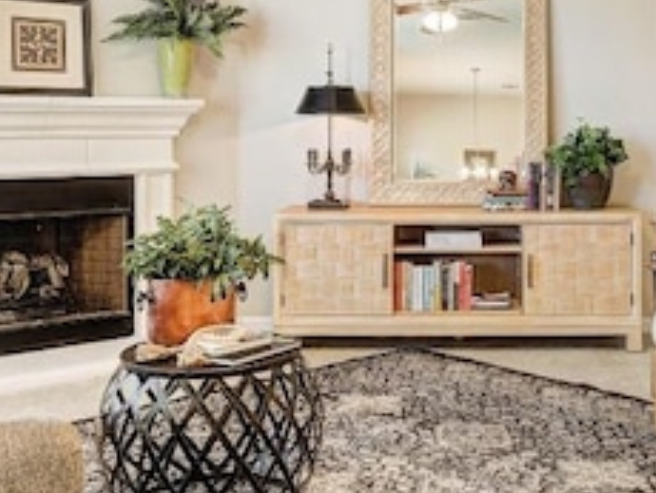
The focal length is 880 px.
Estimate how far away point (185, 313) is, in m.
2.387
